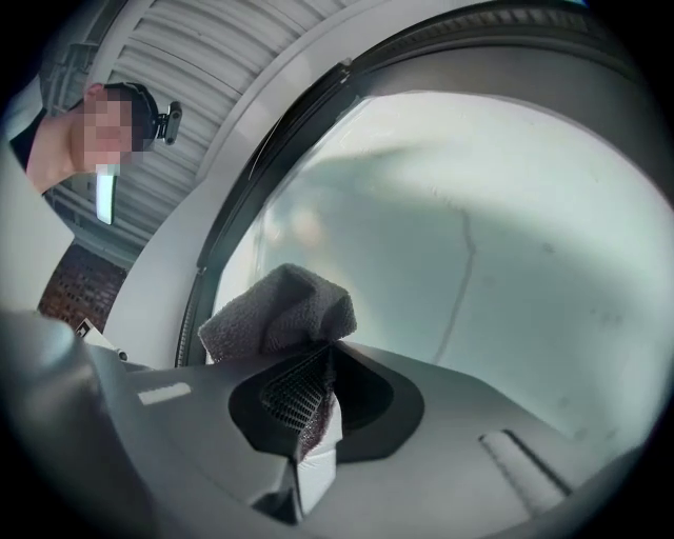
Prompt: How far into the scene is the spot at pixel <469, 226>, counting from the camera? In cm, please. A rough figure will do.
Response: Roughly 7 centimetres from the viewpoint.

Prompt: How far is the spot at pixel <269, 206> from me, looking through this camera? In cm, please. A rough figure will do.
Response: About 41 centimetres.

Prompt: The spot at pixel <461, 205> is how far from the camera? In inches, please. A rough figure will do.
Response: I'd estimate 3 inches.

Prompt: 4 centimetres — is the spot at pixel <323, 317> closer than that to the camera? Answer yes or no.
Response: no

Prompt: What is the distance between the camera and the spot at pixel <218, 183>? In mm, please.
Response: The spot at pixel <218, 183> sits about 1052 millimetres away.

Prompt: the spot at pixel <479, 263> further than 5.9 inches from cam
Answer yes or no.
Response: no

